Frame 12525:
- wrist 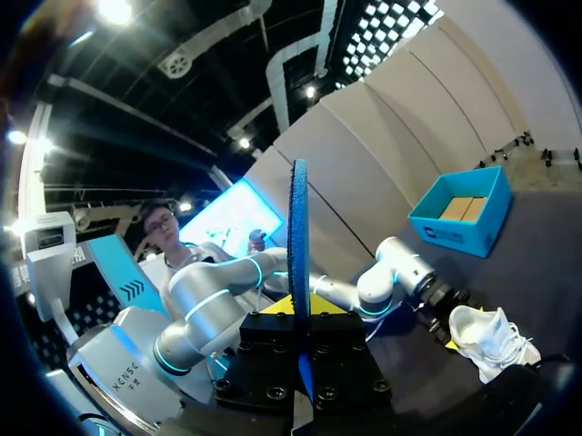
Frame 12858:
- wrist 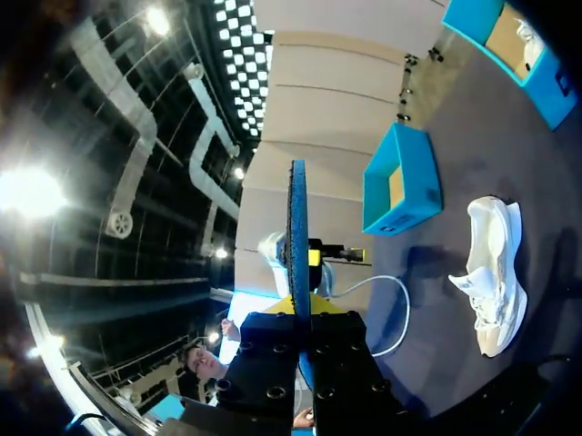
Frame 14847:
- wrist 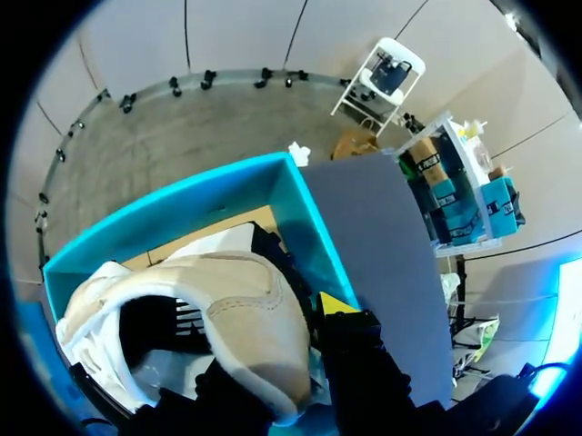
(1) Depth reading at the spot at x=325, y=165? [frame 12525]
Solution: ~1.85 m
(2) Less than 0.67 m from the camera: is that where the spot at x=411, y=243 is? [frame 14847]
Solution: Yes
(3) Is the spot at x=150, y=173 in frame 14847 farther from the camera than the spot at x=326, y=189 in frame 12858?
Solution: No
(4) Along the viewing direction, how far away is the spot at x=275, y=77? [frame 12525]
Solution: ~4.03 m
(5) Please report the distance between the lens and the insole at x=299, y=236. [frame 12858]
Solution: ~0.09 m
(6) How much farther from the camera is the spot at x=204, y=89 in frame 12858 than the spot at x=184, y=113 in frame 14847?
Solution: 2.97 m
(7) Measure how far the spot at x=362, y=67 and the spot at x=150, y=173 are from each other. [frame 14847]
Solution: ~1.73 m
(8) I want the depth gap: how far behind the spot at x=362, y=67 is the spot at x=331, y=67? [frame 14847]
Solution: ~0.24 m
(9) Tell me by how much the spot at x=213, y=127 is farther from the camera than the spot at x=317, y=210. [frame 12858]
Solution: ~2.98 m
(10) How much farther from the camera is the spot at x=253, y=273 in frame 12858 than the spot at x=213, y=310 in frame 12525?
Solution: 1.71 m
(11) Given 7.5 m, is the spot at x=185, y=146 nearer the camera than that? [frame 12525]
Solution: Yes
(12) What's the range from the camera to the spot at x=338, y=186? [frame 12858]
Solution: ~2.02 m
